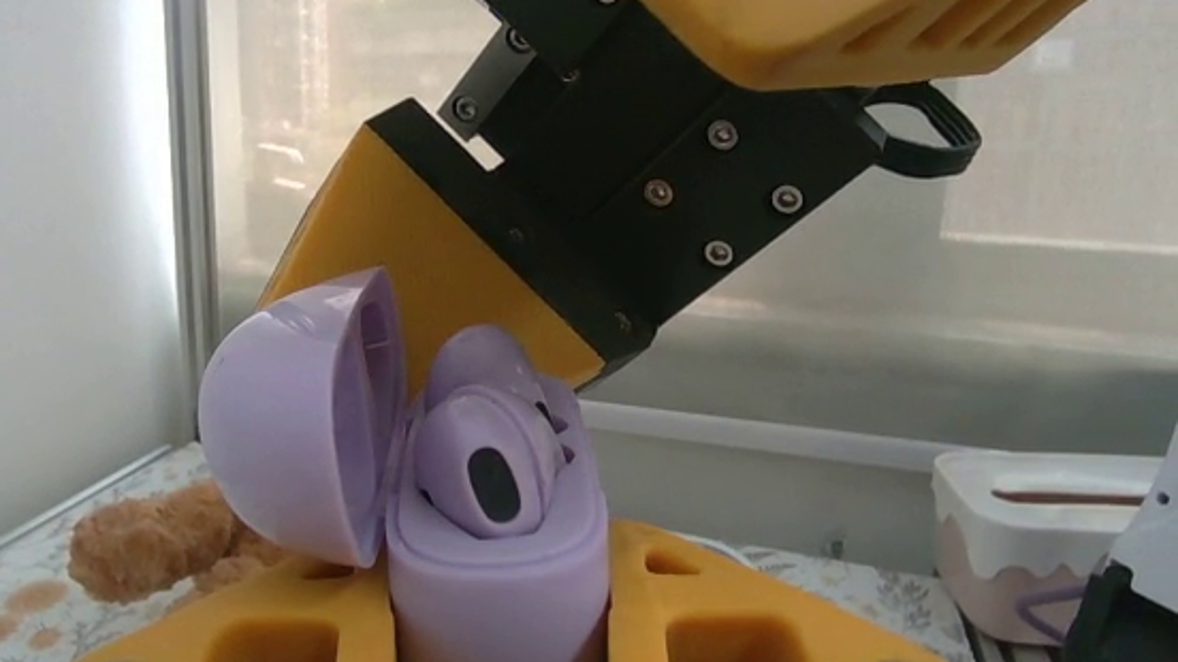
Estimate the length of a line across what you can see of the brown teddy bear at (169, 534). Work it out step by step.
Actual size ≈ 5.5 cm
Endpoints: (160, 495), (181, 580)
Size in the image = √((181 − 160)² + (580 − 495)²) = 88 px
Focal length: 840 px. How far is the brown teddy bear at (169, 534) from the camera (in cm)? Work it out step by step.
Distance from the camera = focal length × actual size / size in the image = 840 × 5.5 / 88 = 52.5 cm
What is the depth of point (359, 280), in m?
0.086
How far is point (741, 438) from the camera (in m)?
0.786
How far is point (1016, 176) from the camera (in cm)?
69.1
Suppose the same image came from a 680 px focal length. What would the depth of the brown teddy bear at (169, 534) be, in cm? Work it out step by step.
Distance from the camera = focal length × actual size / size in the image = 680 × 5.5 / 88 = 42.5 cm
